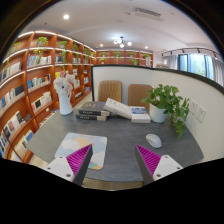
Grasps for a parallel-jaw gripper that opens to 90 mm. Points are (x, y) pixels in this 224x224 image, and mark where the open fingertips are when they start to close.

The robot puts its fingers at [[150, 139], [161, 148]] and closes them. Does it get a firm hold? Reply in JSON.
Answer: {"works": false, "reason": "finger_hits_object"}

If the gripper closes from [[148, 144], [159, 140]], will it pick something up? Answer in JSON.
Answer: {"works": true}

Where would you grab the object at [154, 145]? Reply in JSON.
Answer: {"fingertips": [[151, 147], [161, 142]]}

